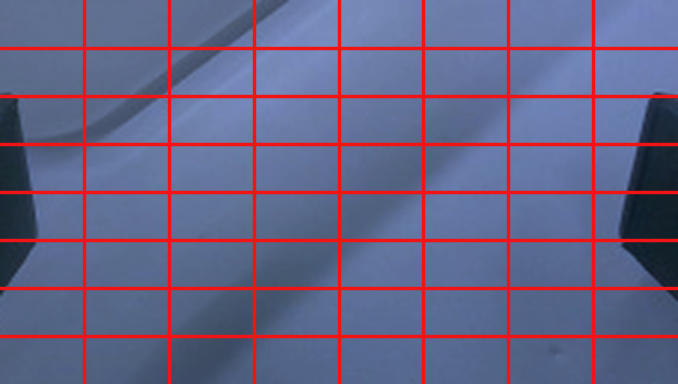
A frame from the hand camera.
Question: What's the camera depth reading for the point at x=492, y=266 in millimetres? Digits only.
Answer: 118

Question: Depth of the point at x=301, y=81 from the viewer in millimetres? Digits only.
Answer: 142

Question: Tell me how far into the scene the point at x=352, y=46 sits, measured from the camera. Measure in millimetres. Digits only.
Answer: 145

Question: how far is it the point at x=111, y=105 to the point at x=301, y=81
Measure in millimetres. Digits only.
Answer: 42

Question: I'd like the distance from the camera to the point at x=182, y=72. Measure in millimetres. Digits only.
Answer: 145

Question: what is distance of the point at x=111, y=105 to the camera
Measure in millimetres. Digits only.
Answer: 137

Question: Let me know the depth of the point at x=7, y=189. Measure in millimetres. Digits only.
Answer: 84

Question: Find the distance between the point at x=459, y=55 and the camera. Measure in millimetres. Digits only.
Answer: 141

